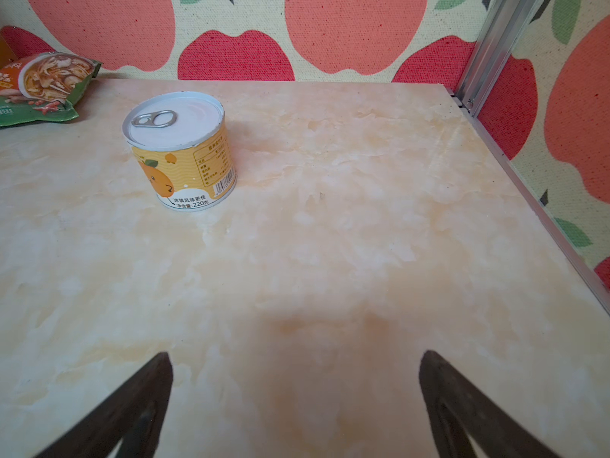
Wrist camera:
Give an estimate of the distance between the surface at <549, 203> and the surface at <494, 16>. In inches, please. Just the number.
9.1
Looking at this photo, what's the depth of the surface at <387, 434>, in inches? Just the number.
5.4
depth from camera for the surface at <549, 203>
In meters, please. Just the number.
0.286
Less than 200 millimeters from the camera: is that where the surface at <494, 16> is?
no
